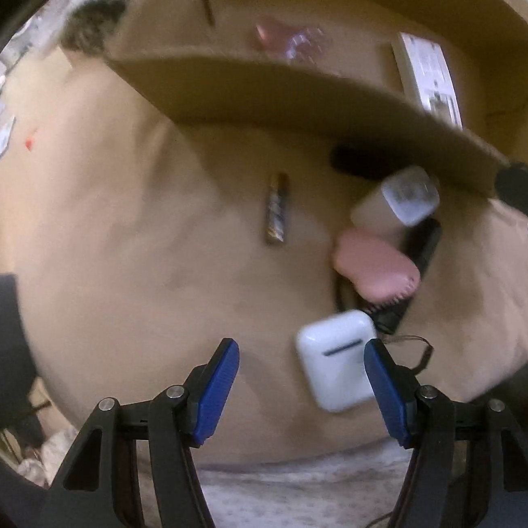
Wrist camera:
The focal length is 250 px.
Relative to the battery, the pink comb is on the right in the image.
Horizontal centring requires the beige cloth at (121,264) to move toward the right.
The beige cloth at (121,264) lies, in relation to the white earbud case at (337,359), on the left side of it in the image.
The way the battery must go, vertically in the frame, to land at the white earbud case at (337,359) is down.
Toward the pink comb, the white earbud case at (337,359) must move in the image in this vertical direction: up.
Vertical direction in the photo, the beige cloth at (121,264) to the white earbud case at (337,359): down.
